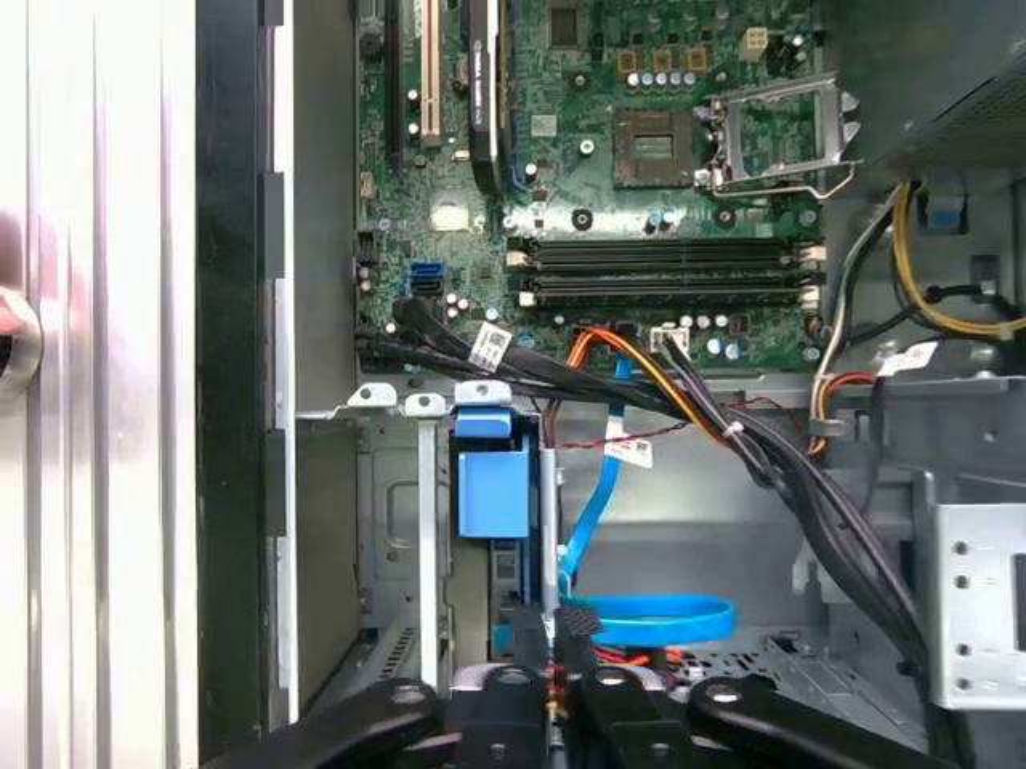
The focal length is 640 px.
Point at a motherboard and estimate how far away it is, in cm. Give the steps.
Location: (561, 151)
Edge pixels: (359, 178), (806, 185)
Size in the image = √((806 - 359)² + (185 - 178)²) = 447 px
Actual size ≈ 23.3 cm
Distance = focal length × actual size / size in the image = 640 × 23.3 / 447 = 33.4 cm
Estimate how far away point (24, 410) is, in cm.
36.4
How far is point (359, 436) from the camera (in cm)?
35.1
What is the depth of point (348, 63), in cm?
33.0
